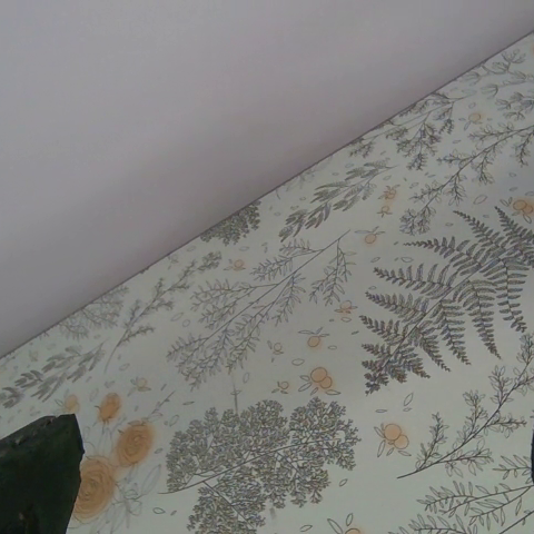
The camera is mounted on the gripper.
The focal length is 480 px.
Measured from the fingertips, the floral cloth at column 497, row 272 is 25.7 cm away.
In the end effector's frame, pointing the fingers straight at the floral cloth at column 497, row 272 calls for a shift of 12.8 cm right and 6.5 cm down.
